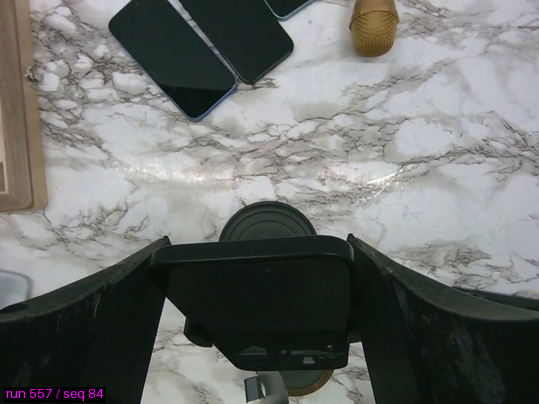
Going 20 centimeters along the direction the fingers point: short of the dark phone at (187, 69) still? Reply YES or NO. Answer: YES
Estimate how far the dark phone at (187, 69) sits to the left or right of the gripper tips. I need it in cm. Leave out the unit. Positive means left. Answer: 8.5
